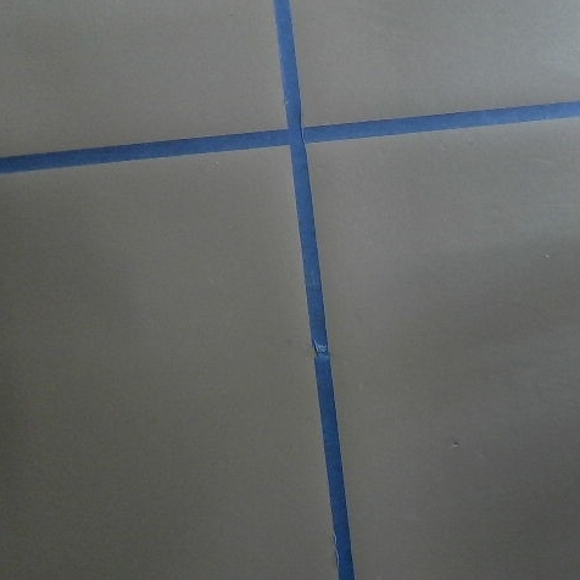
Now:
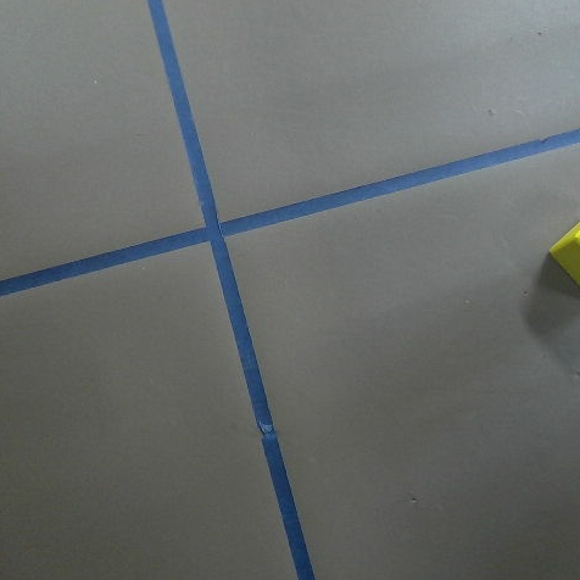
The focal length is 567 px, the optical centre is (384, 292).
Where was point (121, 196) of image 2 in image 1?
[203, 80]
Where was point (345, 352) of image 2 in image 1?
[412, 286]
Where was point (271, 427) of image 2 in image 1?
[325, 347]
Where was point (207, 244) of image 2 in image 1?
[286, 148]
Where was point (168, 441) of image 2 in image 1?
[220, 344]
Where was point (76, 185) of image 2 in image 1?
[157, 60]
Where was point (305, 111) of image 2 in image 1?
[411, 19]
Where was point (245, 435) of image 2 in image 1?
[298, 352]
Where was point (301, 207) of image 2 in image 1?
[391, 125]
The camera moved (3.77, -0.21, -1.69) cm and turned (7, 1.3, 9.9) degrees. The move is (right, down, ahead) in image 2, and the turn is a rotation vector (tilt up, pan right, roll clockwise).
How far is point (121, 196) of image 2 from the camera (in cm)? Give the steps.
In image 1: (203, 80)
Lens distortion: small
With the camera's turn undone = (203, 80) rotated by (-7, -1.3, -9.9) degrees = (168, 188)
Shift in x = 168 - 121 = 47 px
Pixels from centre = 168 - 384 = -216 px
Depth = (focal length * move right - pixels from centre * move ahead) / shift = (567 * 3.77 - (-216) * (-1.69)) / 47 = (2137.59 - 365.04) / 47 = 1772.55 / 47 = 37.7 cm
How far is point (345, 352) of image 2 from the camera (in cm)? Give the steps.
In image 1: (412, 286)
Lens distortion: small
With the camera's turn undone = (412, 286) rotated by (-7, -1.3, -9.9) degrees = (404, 352)
Shift in x = 404 - 345 = 59 px
Pixels from centre = 404 - 384 = 20 px
Depth = (focal length * move right - pixels from centre * move ahead) / shift = (567 * 3.77 - 20 * (-1.69)) / 59 = (2137.59 - (-33.8)) / 59 = 2171.39 / 59 = 36.8 cm
